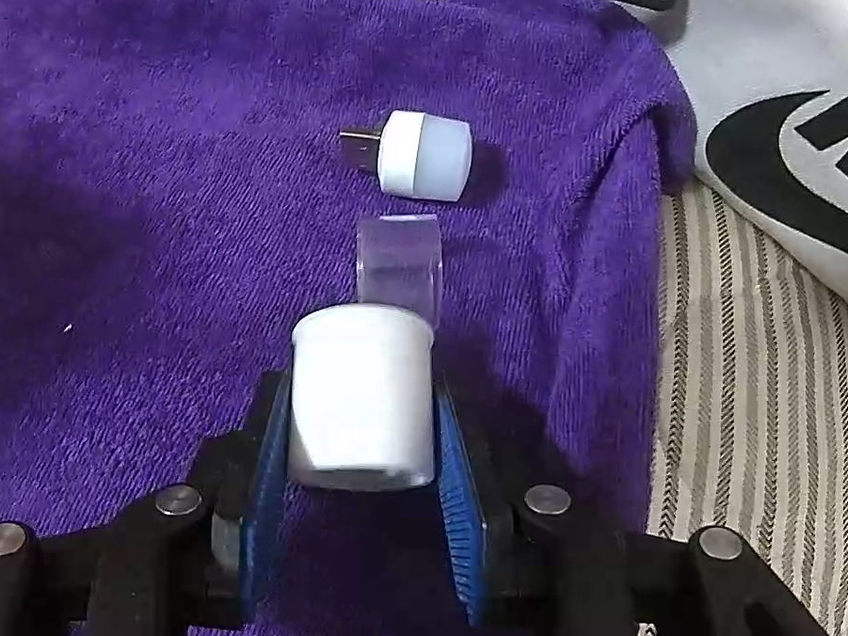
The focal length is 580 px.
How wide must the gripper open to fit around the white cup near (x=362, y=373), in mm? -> About 26 millimetres.
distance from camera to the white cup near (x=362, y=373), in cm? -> About 10.4 centimetres.
